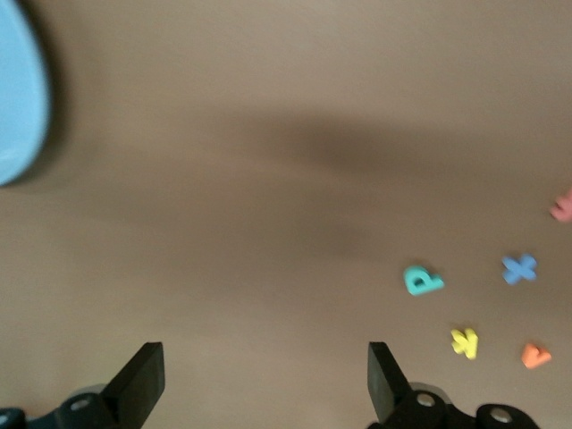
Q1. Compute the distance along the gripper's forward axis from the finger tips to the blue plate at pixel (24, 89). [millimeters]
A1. About 105 millimeters along the axis.

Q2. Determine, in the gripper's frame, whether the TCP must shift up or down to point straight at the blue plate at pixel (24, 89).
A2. It's up in the gripper's frame.

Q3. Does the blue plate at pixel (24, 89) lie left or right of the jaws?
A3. Left for the blue plate at pixel (24, 89).

